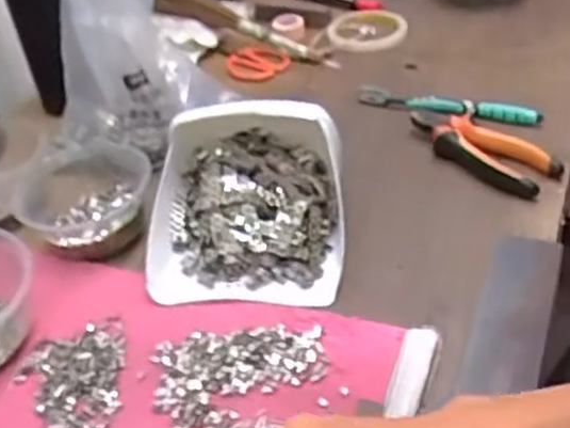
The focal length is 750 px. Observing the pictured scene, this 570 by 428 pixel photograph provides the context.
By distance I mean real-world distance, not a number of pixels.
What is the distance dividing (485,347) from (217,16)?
565 mm

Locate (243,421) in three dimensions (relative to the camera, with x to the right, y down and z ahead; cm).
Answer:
(-2.6, 12.9, 47.5)

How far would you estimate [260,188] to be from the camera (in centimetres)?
60.2

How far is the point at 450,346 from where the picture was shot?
1.688 feet

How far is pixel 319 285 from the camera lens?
572mm

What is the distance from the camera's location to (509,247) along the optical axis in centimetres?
57.5

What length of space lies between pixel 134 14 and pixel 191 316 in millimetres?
303

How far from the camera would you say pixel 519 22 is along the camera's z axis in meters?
0.961

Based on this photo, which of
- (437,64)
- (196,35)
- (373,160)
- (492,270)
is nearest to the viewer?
(492,270)

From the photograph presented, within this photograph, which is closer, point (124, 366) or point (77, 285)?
point (124, 366)

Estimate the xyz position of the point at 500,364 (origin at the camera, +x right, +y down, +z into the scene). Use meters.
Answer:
(0.141, 0.098, 0.489)

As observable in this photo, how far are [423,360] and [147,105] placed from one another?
1.122 ft

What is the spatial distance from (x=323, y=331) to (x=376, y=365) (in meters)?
0.046

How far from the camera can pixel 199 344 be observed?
0.523 m

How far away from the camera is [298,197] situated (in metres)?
0.600

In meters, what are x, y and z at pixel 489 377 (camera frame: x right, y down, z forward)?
(0.133, 0.105, 0.486)

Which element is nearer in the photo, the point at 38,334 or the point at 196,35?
the point at 38,334

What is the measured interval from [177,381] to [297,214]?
0.537 ft

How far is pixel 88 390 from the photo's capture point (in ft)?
1.649

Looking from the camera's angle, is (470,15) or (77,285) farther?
(470,15)

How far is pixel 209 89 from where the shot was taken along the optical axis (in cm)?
75.8

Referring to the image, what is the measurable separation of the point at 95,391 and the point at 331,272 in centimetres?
19.1

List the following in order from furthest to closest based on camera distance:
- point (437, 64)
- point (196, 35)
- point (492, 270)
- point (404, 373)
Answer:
point (196, 35), point (437, 64), point (492, 270), point (404, 373)
